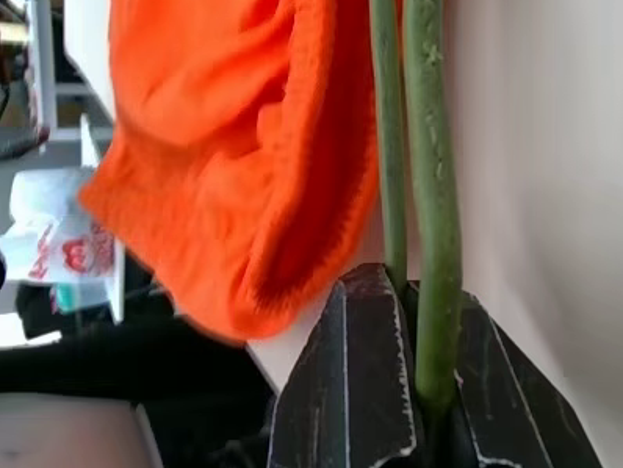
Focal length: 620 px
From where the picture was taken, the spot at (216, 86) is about 7.9 in away.
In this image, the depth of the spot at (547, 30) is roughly 4.2 in.
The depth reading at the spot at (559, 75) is 4.1 in.
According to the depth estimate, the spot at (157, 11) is 10.1 in from the camera.
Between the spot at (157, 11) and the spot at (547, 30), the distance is 7.5 in.
